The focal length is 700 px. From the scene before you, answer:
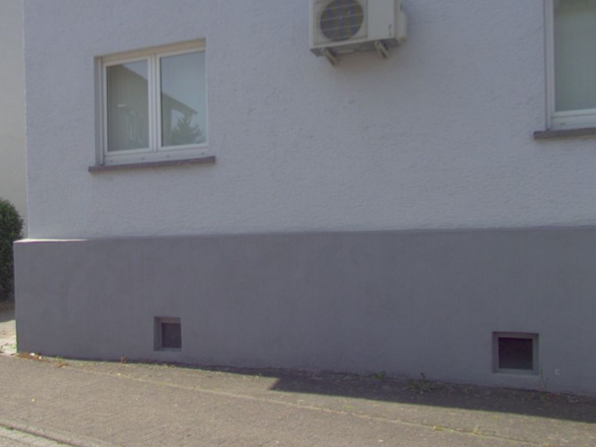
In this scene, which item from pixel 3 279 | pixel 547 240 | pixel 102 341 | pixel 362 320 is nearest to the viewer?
pixel 547 240

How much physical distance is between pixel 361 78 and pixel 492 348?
9.01ft

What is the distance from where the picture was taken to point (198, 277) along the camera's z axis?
749 cm

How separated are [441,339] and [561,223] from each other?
55.7 inches

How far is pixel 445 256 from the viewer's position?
6.79 meters

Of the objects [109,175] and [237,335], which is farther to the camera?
[109,175]

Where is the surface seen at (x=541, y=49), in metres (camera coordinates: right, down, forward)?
(2.07, -1.48, 6.66)

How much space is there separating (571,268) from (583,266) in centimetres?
9

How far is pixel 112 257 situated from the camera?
25.6ft

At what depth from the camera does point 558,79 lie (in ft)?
22.3

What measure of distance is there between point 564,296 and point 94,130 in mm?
5166

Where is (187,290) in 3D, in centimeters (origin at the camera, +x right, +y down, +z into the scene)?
(-121, 71, 753)

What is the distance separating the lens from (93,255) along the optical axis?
25.9ft

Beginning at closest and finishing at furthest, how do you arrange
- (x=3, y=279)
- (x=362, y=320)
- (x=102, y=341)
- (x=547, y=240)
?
(x=547, y=240)
(x=362, y=320)
(x=102, y=341)
(x=3, y=279)

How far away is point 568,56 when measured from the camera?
6994 mm

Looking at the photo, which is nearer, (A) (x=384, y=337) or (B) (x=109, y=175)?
(A) (x=384, y=337)

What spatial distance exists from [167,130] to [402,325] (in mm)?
3487

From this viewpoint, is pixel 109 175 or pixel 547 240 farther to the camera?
pixel 109 175

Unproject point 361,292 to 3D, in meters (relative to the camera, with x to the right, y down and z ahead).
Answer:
(0.58, 0.65, 6.98)

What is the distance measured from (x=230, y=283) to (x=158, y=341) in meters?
1.13

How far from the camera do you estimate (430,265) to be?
6.82m

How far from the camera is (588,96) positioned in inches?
276

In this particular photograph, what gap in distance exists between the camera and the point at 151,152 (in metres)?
7.96
